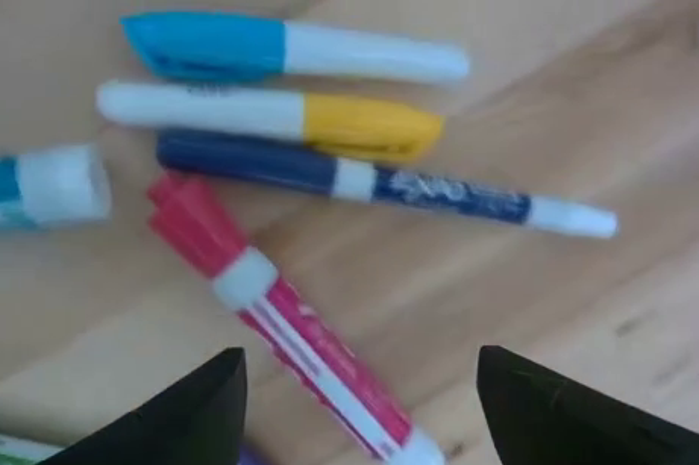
(1) Along the approach direction, how far must the gripper still advance to reach the pink marker in millimetres?
Solution: Approx. 24 millimetres.
(2) Relative to the TCP, is the pink marker off to the right?
Solution: Nope.
